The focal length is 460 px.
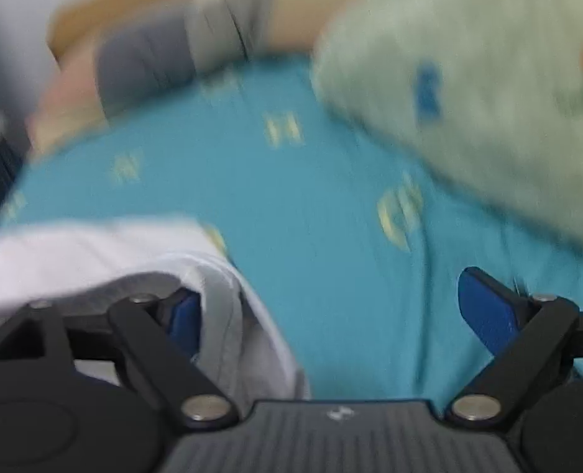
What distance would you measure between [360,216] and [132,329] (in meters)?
0.323

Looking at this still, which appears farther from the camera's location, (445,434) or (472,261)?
(472,261)

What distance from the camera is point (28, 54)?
105.9cm

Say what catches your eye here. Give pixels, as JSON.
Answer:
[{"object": "white garment", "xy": [87, 265]}]

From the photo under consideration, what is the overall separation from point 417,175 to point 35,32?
1.129 meters

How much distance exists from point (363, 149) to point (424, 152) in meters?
0.077

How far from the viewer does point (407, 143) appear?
43.5 cm

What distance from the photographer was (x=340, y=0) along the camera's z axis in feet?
2.256

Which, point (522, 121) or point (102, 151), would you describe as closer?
point (522, 121)

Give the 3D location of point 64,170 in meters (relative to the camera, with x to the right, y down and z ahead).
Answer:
(-0.354, -0.090, 0.649)

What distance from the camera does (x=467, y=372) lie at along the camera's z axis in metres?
0.251

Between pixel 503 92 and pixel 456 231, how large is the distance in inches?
4.59

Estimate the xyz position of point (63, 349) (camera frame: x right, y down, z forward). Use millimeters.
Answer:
(-42, 22, 76)

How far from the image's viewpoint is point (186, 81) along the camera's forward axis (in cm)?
70.7

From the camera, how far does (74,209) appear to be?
545mm

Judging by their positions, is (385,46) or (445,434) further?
(385,46)

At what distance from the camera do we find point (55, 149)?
2.280 feet

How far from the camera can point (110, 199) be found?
0.535 meters
